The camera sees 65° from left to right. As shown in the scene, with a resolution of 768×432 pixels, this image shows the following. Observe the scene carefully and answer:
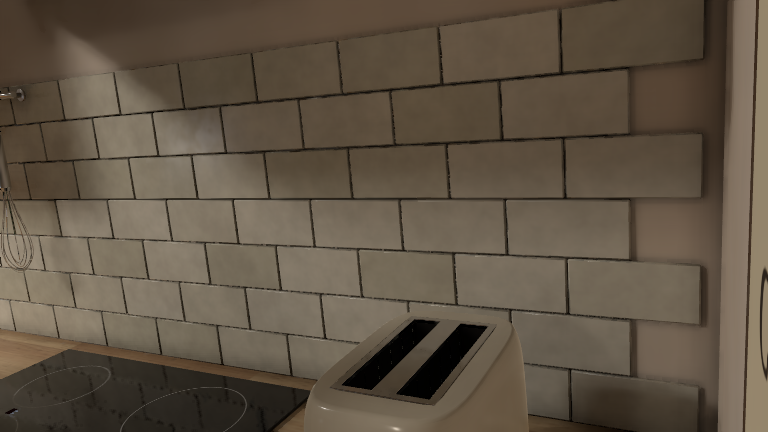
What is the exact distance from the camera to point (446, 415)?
48.9 cm

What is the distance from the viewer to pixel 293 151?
2.971 ft

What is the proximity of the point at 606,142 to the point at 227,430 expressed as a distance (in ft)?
2.075

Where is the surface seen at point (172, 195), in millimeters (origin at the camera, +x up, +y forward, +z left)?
(35, 1037, 363)

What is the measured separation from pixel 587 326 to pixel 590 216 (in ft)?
0.466

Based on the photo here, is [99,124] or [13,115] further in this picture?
[13,115]

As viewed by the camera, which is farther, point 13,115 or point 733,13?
point 13,115

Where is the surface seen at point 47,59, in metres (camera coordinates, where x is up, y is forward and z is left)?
(0.289, 1.115, 0.622)

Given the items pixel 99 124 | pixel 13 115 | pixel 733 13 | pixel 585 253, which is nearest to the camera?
pixel 733 13

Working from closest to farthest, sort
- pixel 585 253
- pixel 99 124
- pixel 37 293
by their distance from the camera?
pixel 585 253, pixel 99 124, pixel 37 293

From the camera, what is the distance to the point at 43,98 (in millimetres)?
1134

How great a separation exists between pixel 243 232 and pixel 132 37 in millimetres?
378

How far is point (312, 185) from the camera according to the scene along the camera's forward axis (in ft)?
2.959

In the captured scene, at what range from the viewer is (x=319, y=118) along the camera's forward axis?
2.859 ft

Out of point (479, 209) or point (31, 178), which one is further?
point (31, 178)

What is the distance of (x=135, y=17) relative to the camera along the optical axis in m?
0.996

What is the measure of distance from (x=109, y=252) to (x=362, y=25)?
67.5 centimetres

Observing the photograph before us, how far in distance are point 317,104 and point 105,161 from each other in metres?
0.472

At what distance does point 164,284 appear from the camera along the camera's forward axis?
3.589 ft

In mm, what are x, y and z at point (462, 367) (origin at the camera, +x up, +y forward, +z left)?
(-142, 565, -74)

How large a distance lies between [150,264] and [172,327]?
123mm

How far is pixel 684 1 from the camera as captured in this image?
2.094ft

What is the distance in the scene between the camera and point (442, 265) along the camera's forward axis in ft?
2.733
